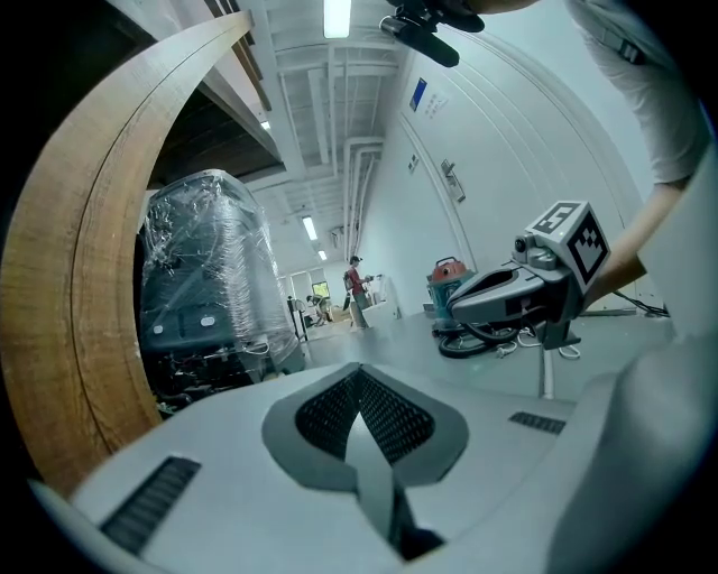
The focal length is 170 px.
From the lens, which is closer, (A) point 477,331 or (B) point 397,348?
(A) point 477,331

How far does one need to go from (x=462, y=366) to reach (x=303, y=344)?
1.721 metres

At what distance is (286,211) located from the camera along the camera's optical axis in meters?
3.069

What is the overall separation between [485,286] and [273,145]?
233.9 centimetres

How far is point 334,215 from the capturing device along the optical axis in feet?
13.197

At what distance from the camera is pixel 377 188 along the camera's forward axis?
2571mm

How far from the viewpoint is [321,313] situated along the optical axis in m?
5.088

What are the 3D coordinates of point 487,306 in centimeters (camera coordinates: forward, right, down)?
(14.8, 12.9, 2.4)

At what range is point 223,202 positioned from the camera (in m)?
0.551

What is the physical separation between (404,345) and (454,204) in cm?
108.2

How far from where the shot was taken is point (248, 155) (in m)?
1.365

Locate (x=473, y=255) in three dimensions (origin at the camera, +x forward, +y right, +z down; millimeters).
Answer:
(1077, 815, -202)

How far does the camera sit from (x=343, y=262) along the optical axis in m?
4.778

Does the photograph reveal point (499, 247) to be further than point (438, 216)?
No

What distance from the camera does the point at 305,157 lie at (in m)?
2.157

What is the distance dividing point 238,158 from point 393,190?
6.211ft

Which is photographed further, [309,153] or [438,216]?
[309,153]

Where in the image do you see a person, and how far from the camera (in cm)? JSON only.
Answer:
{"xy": [356, 289], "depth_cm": 350.6}
